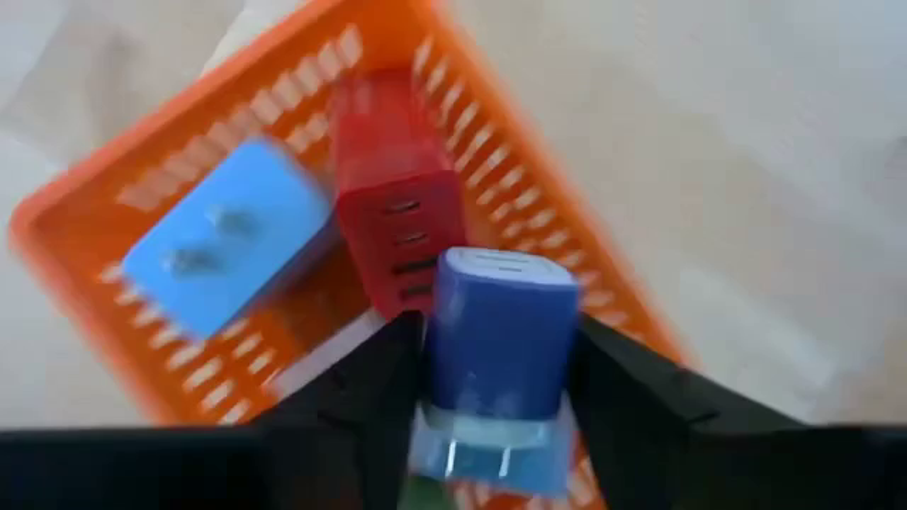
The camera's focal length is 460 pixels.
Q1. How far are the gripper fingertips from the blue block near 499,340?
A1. 2.2 cm

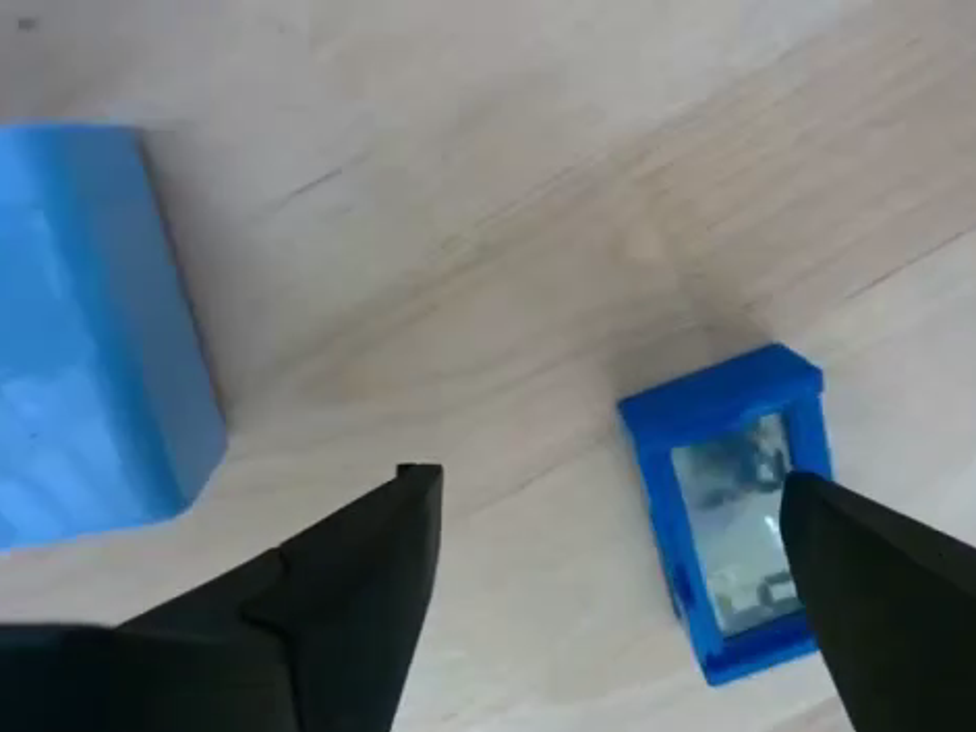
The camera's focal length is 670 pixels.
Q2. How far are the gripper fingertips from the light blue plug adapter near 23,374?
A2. 8.3 cm

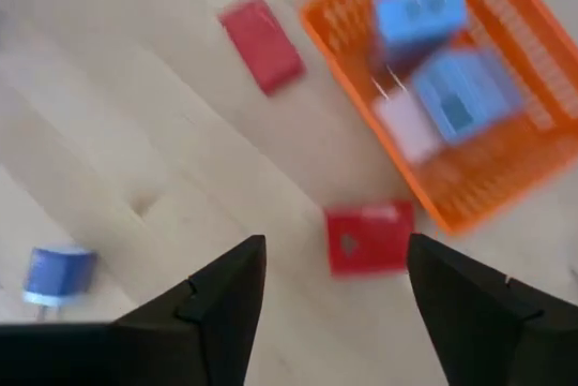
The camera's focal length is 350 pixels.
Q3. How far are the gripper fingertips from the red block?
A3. 10.6 cm

